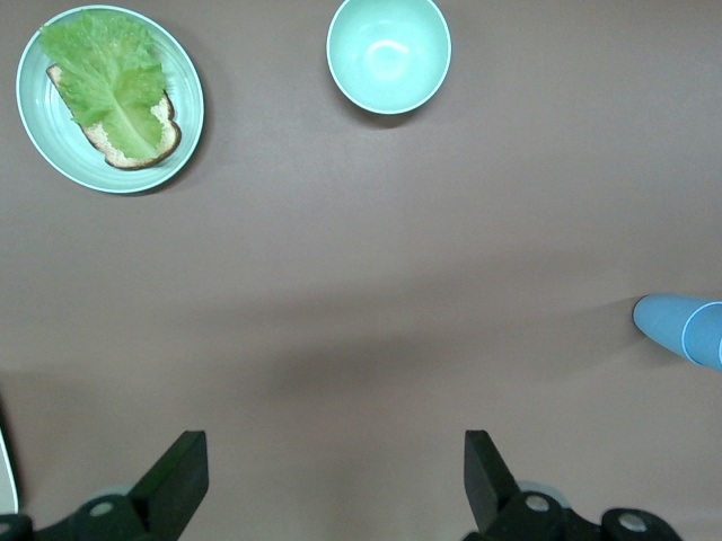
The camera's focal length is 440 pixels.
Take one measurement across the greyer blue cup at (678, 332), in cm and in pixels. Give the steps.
True size: about 7.4 cm
Endpoints: (676, 353), (683, 296)
Size in the image = sqrt((683 - 676)^2 + (353 - 296)^2) = 57 px
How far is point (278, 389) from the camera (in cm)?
58.5
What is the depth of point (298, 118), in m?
0.529
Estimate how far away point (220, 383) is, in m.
0.578
